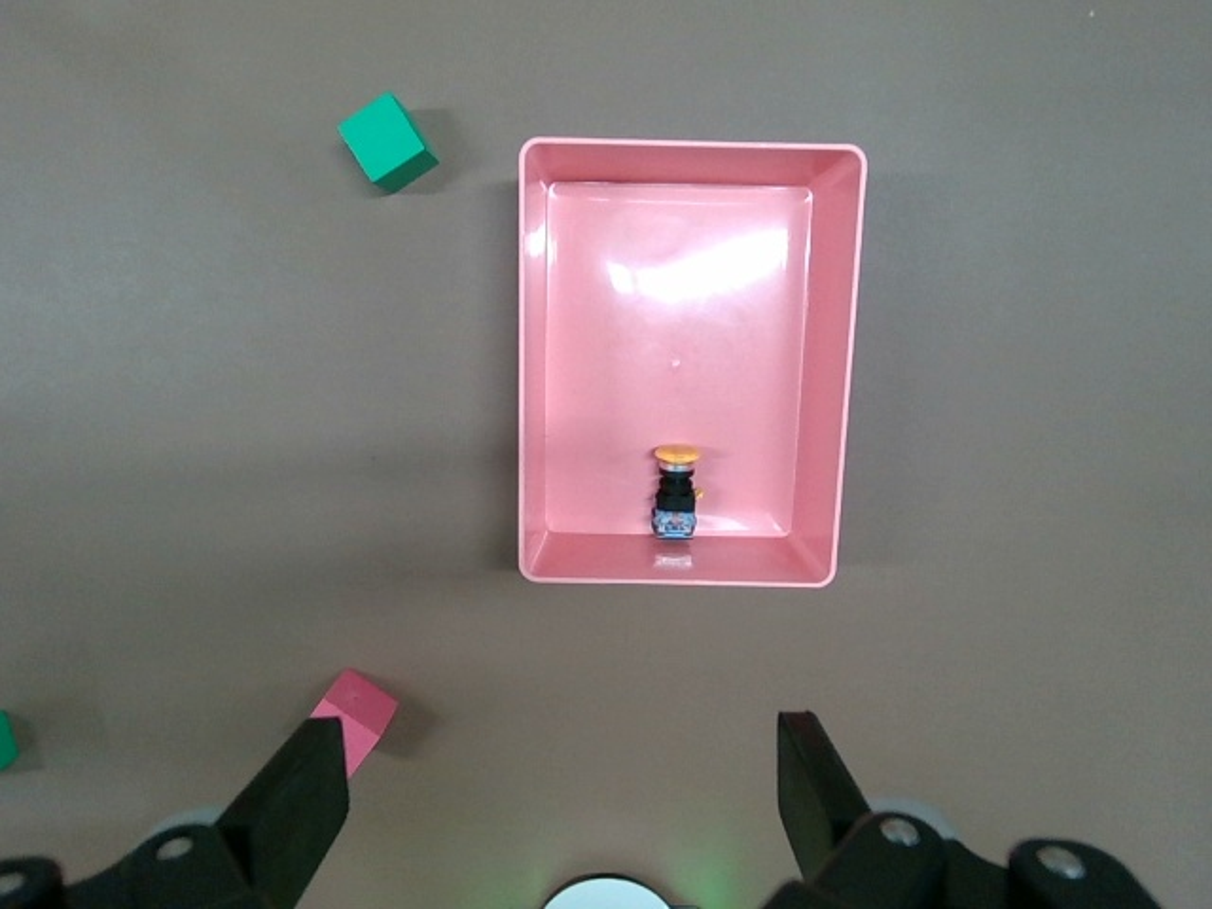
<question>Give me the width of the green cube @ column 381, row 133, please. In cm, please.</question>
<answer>5.0</answer>
